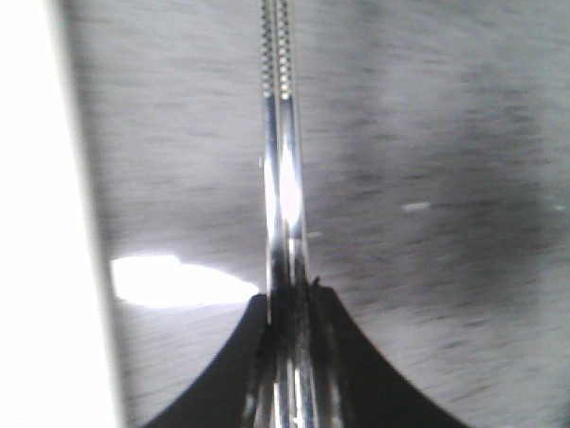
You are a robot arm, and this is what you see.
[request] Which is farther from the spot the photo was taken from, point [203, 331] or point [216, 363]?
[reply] point [203, 331]
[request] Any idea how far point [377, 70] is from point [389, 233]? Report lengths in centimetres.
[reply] approx. 5.8cm
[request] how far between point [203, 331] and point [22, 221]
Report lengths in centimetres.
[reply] approx. 7.7cm
